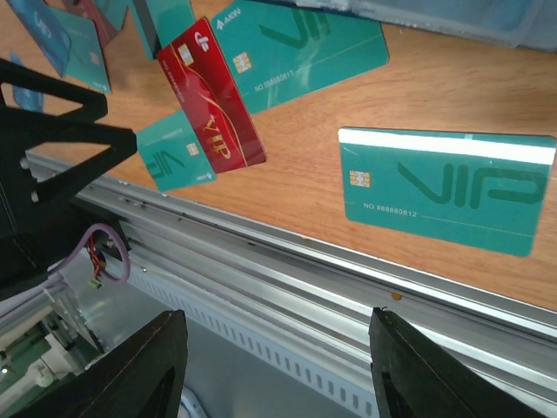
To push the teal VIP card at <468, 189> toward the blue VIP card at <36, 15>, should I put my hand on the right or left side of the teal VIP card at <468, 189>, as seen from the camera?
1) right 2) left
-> 1)
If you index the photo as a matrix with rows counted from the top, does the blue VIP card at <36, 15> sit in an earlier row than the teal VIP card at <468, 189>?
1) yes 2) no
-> 1)
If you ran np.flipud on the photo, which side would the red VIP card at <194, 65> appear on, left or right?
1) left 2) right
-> 1)
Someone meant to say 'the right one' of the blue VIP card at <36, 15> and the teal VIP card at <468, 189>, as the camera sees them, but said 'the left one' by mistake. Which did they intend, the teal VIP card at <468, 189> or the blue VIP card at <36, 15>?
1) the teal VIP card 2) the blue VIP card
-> 1)
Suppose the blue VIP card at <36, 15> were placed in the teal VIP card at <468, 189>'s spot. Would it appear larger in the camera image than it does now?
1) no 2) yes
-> 2)
